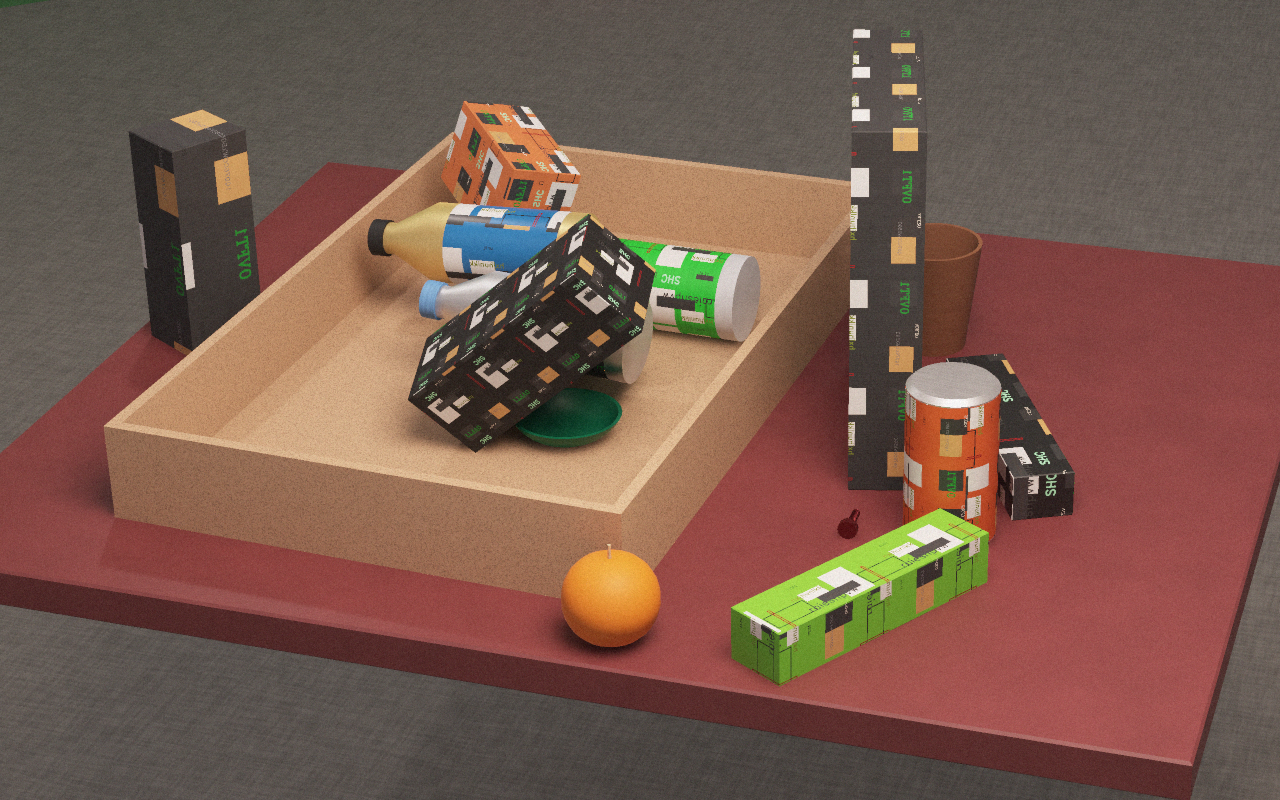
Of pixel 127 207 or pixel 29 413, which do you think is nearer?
pixel 29 413

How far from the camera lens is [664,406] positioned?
2.198 m

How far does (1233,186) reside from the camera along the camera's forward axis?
4.344 metres

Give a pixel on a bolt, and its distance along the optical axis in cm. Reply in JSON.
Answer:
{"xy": [849, 525], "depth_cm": 200.7}

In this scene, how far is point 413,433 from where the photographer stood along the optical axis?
216.7cm

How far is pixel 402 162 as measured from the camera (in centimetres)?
451.3

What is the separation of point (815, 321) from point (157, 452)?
55.2cm

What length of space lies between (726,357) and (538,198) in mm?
206

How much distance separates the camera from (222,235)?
2.275m

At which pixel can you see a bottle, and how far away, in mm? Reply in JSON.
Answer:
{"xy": [469, 238], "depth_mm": 2262}

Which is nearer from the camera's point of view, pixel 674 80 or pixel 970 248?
pixel 970 248

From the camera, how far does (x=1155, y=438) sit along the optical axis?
84.15 inches

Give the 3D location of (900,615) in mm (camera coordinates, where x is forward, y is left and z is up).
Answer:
(1902, -175, -145)

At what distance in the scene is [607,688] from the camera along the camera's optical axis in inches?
73.81

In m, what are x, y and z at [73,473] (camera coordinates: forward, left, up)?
(2.129, 0.426, -0.055)

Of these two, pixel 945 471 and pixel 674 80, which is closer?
pixel 945 471

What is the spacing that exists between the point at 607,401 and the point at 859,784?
910mm

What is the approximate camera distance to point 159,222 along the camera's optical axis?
2.267 m

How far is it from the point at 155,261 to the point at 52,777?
899 millimetres
